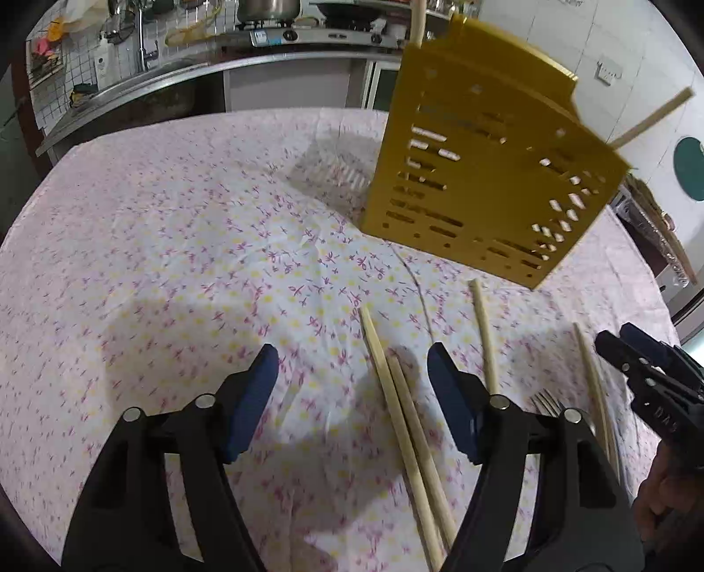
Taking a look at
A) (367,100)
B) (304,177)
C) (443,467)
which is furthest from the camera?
(367,100)

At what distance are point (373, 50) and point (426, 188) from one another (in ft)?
3.825

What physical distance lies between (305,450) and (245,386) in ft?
0.167

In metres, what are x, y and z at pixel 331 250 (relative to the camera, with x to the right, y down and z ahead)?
(-0.013, -0.019, 0.174)

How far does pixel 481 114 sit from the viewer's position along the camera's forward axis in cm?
10.6

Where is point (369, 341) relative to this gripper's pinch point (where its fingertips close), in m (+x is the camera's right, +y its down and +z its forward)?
(0.010, -0.002, 0.011)

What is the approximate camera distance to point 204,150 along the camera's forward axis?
8.90 inches

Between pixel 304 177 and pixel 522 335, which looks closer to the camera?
pixel 522 335

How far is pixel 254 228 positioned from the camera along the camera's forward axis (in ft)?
0.570

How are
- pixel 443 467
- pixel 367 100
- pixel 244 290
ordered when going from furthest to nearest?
1. pixel 367 100
2. pixel 244 290
3. pixel 443 467

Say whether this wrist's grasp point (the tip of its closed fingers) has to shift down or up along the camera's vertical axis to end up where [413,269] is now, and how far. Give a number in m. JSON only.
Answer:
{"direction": "up", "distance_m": 0.042}

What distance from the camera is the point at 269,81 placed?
0.724 metres

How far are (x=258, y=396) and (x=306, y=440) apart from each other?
41 mm

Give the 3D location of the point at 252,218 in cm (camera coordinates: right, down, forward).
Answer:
(-7.0, -4.4, 17.9)

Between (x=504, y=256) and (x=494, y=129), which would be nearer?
(x=494, y=129)

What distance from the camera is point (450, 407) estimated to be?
0.088 metres

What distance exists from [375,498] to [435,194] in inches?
6.59

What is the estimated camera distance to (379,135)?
0.285 metres

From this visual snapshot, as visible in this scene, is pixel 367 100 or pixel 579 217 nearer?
pixel 579 217

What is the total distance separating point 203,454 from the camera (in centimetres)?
5.2

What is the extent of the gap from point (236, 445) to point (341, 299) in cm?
10.1

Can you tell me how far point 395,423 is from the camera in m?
0.117

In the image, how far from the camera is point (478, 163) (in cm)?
12.8

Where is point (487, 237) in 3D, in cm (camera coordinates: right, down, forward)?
(9.1, -2.9, 16.4)

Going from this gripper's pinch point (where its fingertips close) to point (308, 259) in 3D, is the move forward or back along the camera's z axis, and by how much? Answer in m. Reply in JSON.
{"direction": "forward", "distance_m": 0.036}

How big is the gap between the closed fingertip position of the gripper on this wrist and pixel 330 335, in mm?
17
